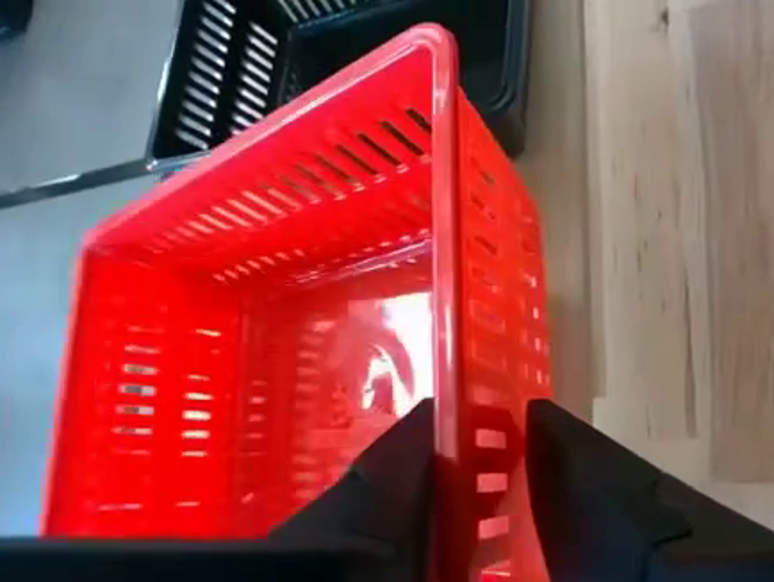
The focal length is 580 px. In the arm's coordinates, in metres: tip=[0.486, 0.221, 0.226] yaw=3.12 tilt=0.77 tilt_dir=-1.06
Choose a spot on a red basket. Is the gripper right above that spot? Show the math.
Red basket: at (261, 340)
Going straight down, the gripper lands at: (496, 427)
Gap right in the image ≈ -0.129 m
Gap up in the image ≈ 0.051 m
Image right, in the arm's axes = (cos(yaw), sin(yaw)) = (cos(3.12), sin(3.12)) = (-1.000, 0.022)
Image up, in the arm's axes = (-sin(yaw), cos(yaw)) = (-0.022, -1.000)
Move = gap right × image right + gap up × image up = -0.129 × (-1.000, 0.022) + 0.051 × (-0.022, -1.000) = (0.128, -0.054) m
Goal = tip + move = (0.486, 0.221) + (0.128, -0.054) = (0.614, 0.167) m
Length of the move = √(0.128² + (-0.054)²) = 0.139 m
Lined up (within 0.02 m)? 0.139 ≥ 0.02, so no
